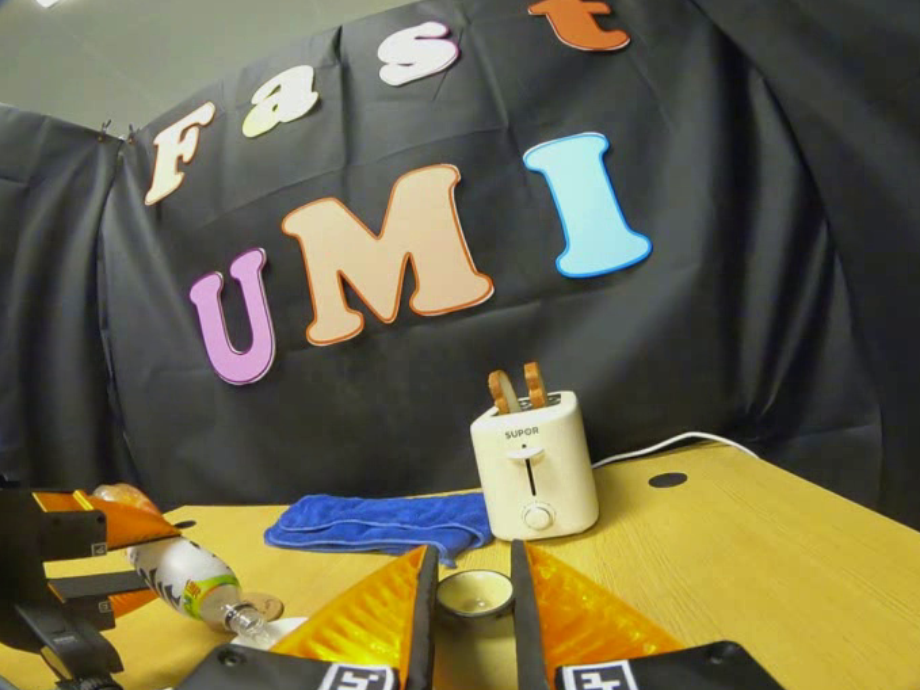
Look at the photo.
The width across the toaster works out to 123 mm.
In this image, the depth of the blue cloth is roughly 522 mm.
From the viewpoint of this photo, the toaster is 450 mm away.
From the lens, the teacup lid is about 121 mm away.
